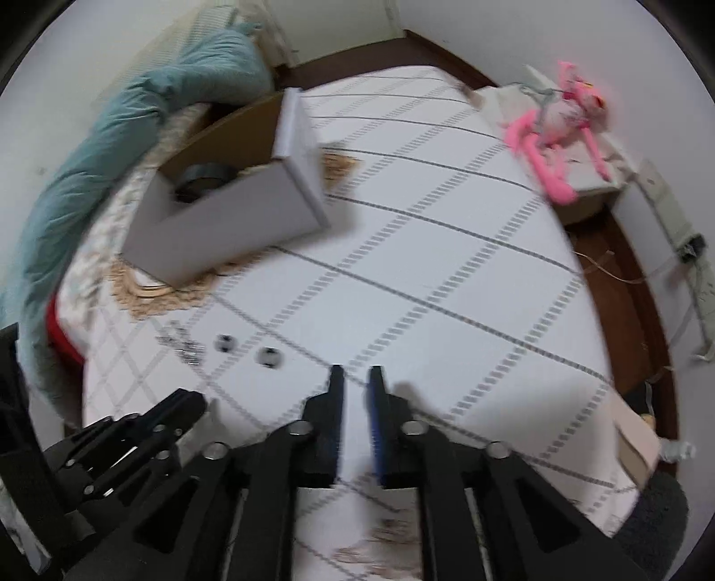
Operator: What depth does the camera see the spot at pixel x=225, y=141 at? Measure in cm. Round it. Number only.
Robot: 22
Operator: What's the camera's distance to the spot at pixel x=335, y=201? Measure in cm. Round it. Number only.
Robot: 21
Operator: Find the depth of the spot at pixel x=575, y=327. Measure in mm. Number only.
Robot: 125
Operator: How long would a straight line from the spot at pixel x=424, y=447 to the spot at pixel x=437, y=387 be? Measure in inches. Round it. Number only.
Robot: 3
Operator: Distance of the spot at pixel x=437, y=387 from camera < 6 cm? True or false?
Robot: False
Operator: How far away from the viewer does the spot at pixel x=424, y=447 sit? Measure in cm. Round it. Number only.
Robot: 7
